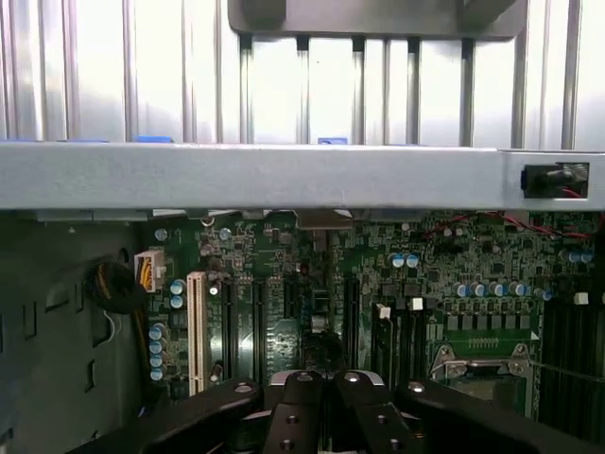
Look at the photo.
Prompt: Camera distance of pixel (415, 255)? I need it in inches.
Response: Somewhere near 9.7 inches.

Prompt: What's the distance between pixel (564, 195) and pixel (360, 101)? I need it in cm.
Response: About 18.6 centimeters apart.

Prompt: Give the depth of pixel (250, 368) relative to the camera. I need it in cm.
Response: 25.2 centimeters, roughly.

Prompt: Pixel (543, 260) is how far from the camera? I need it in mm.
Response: Roughly 259 millimeters.

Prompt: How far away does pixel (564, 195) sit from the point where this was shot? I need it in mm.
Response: Roughly 102 millimeters.

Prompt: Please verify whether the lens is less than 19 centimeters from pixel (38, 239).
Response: Yes

